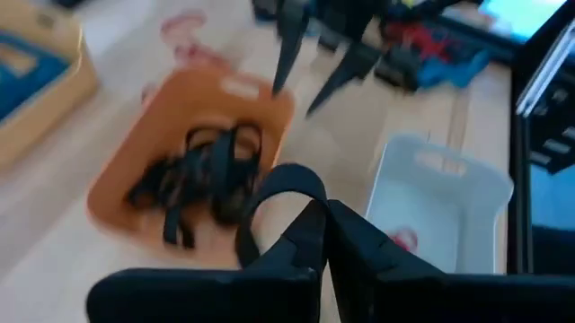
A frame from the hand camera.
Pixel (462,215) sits 35.4 cm from the camera.
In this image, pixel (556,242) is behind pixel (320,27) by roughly 28.7 cm.
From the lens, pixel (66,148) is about 33.6 cm away.
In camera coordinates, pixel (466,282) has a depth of 3.5 cm.
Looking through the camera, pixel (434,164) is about 34.8 cm away.
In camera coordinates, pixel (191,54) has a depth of 44.1 cm.
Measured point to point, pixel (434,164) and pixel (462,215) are 7.3 cm apart.
